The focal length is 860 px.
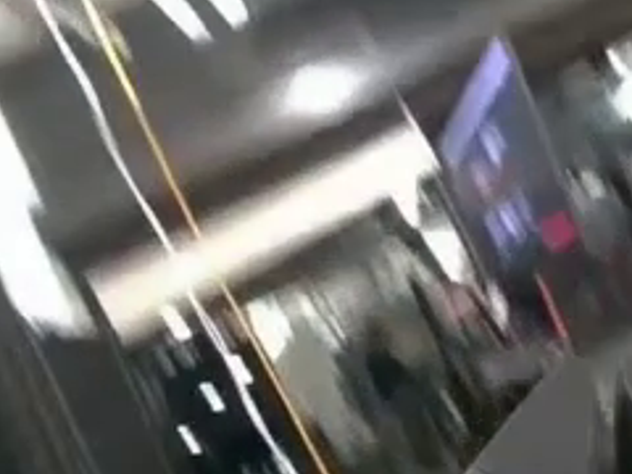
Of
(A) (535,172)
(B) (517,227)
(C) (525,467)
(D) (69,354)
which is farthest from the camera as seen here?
(D) (69,354)

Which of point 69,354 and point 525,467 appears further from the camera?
point 69,354

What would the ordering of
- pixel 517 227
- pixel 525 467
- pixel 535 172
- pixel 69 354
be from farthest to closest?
pixel 69 354
pixel 517 227
pixel 535 172
pixel 525 467

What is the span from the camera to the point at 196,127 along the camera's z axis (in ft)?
11.820

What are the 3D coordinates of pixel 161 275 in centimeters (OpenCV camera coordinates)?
(-57.9, 15.4, 362.6)

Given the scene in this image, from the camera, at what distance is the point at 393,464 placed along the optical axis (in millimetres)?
3452

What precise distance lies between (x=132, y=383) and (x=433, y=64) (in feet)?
5.711

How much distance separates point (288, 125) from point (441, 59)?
2.190 ft

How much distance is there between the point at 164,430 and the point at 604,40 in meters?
2.422

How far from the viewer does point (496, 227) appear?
1.431 metres

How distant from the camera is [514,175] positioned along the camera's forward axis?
1.293 meters

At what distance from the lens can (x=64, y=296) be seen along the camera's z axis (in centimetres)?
359.2

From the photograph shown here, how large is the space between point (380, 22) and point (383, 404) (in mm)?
1543

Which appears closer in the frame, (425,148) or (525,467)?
(525,467)

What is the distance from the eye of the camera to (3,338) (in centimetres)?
81.7

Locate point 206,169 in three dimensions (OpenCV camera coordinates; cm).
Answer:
(-40.5, -26.5, 359.4)

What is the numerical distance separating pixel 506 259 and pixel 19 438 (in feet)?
2.807

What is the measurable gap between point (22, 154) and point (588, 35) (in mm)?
2342

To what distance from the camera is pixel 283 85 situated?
355.2 centimetres

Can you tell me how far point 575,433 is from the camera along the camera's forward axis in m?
0.077

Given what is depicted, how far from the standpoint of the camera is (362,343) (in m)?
3.550

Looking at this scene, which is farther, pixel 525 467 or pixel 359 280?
pixel 359 280

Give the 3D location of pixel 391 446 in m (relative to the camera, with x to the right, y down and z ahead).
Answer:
(0.312, 0.846, 3.465)
